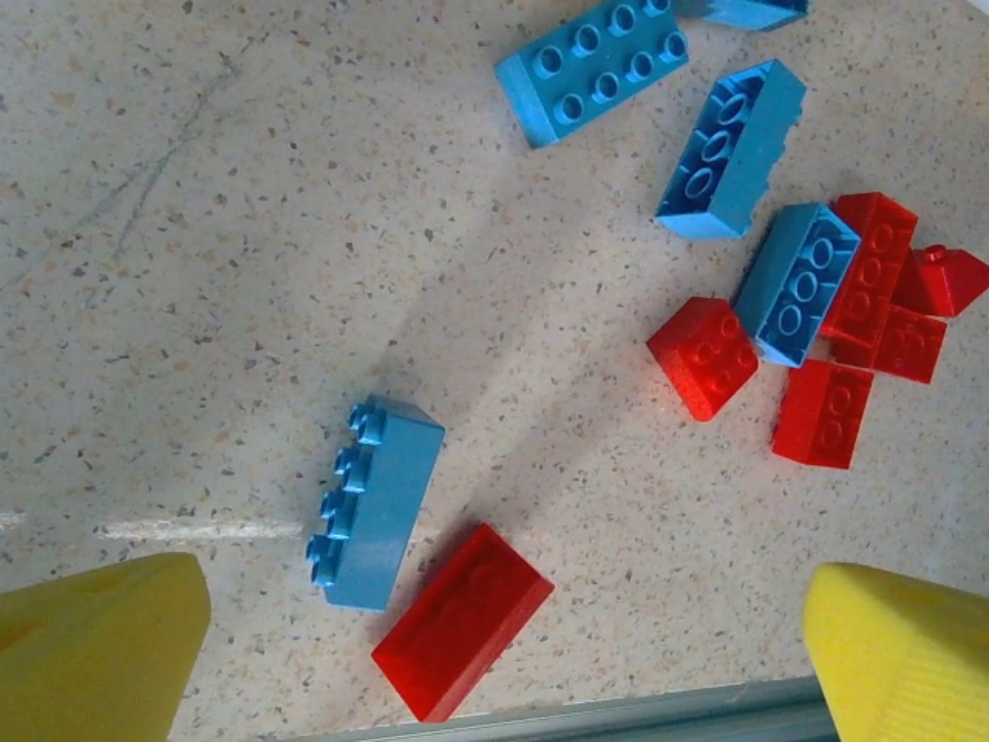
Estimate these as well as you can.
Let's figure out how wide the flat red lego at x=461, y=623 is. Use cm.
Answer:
approx. 3.6 cm
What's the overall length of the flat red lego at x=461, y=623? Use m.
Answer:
approx. 0.063 m
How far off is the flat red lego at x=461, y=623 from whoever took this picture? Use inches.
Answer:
approx. 8.4 in
